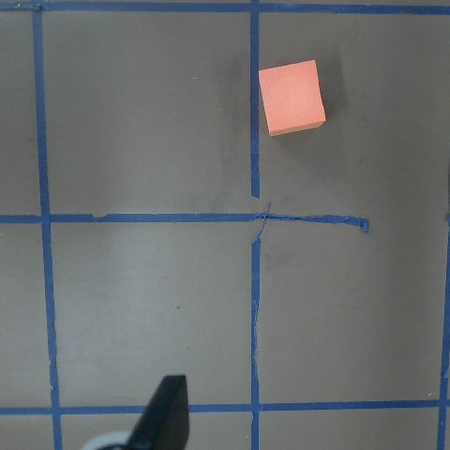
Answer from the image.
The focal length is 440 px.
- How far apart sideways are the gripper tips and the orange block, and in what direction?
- Looks like 0.009 m left.
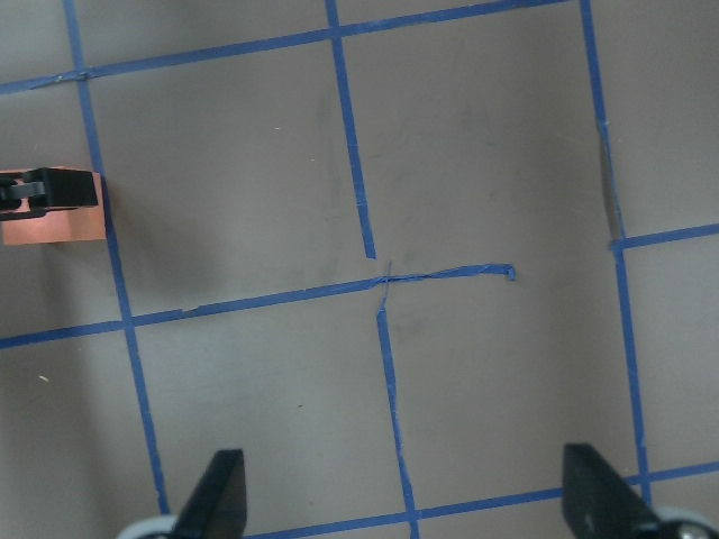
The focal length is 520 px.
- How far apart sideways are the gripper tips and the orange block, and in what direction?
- Looks like 0.266 m left.
